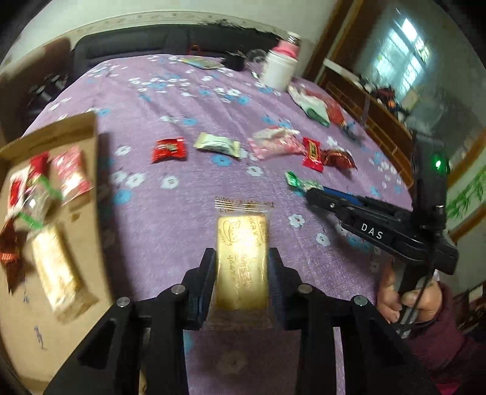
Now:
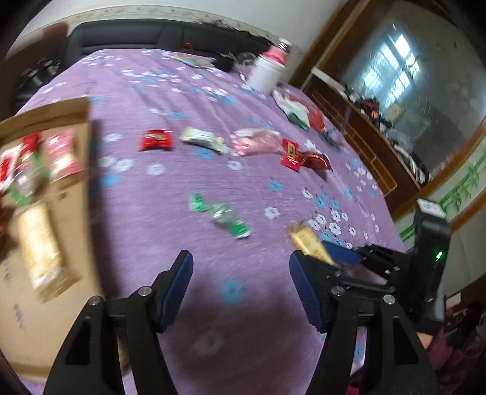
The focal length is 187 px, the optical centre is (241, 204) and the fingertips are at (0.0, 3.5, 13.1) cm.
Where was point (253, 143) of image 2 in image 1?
[272, 145]
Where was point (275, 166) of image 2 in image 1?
[298, 168]
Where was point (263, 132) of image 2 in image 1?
[281, 132]
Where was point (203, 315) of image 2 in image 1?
[227, 335]
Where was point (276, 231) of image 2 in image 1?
[302, 241]
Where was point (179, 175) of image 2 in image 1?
[195, 186]
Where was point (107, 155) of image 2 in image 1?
[118, 170]
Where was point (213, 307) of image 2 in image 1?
[237, 326]
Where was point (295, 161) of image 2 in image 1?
[318, 161]
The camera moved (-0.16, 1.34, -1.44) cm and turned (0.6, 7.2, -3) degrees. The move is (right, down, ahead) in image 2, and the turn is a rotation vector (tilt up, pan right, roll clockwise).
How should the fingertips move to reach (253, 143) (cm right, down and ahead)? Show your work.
Same point in image 1: (272, 145)
Lens distortion: small
Corrected for the turn = (272, 145) rotated by (-0.6, -7.2, 3) degrees = (251, 149)
Parallax in y = 149 - 143 = 6 px, too small to triangulate
Depth ~ 27.2 cm
Right of the camera ~ 1.7 cm
Down from the camera ~ -9.2 cm
Offset = (right, down, depth) - fingertips = (1.7, -9.2, 27.2) - (0.0, 3.5, 13.1) = (1.7, -12.7, 14.1) cm
Is that point where the fingertips would close? no
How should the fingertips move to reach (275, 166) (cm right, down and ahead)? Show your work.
Same point in image 1: (298, 168)
Lens distortion: small
Corrected for the turn = (298, 168) rotated by (-0.6, -7.2, 3) degrees = (275, 173)
Parallax in y = 173 - 166 = 7 px, too small to triangulate
Depth ~ 28.5 cm
Right of the camera ~ 5.3 cm
Down from the camera ~ -5.9 cm
Offset = (right, down, depth) - fingertips = (5.3, -5.9, 28.5) - (0.0, 3.5, 13.1) = (5.3, -9.4, 15.4) cm
Is that point where the fingertips would close? no
